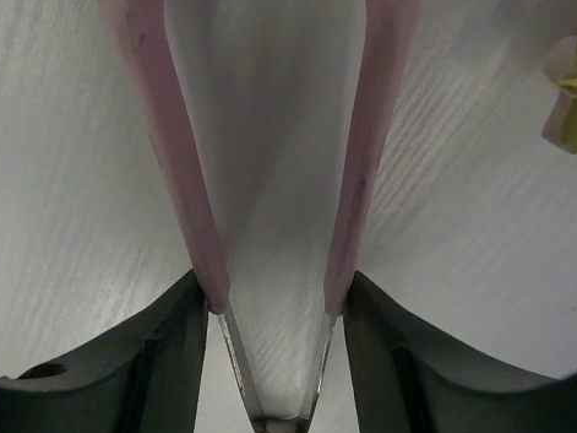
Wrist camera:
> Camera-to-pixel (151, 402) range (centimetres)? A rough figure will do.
8
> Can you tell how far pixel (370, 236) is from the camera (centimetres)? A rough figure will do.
14
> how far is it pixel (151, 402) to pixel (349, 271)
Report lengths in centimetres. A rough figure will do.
7
